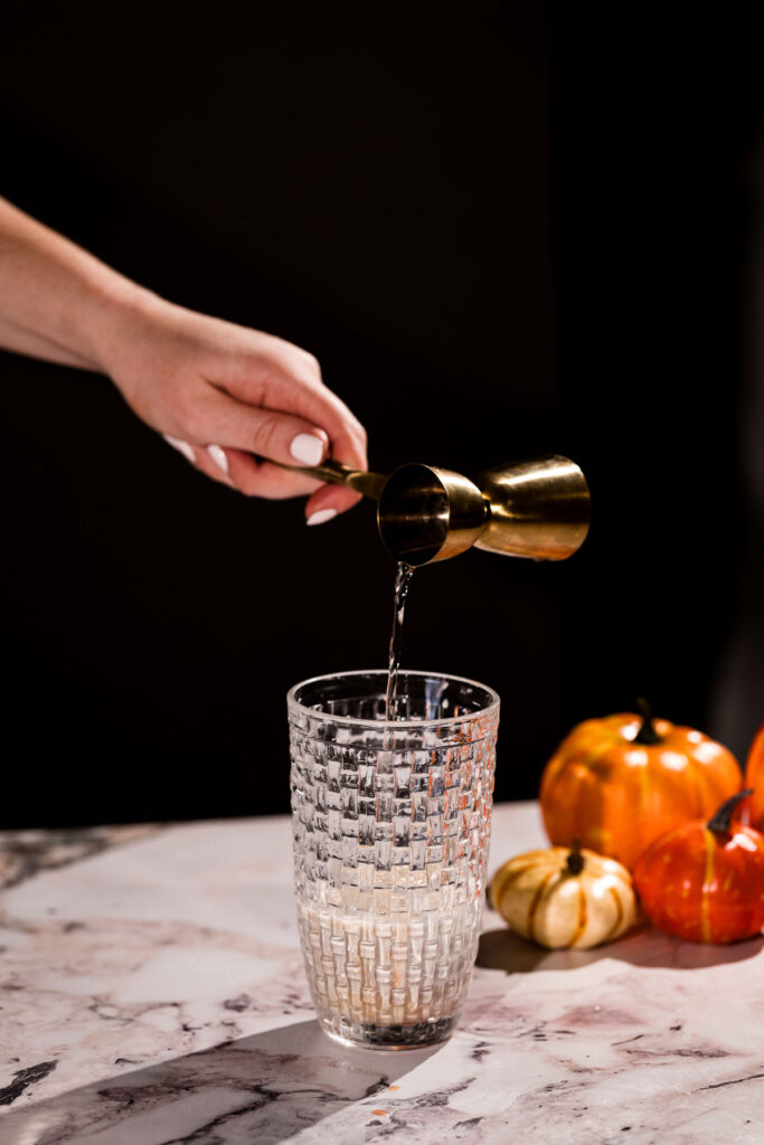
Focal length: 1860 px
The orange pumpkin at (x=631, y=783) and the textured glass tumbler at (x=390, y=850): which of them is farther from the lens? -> The orange pumpkin sits farther back.
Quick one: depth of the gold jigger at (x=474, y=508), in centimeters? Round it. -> That's 70 cm.
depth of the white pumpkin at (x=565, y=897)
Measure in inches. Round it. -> 31 in.
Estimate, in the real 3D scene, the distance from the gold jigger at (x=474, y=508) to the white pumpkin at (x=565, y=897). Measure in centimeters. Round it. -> Around 19 cm.
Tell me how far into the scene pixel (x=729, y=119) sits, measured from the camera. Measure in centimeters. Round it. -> Roughly 107 cm.
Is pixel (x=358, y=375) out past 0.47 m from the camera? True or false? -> True
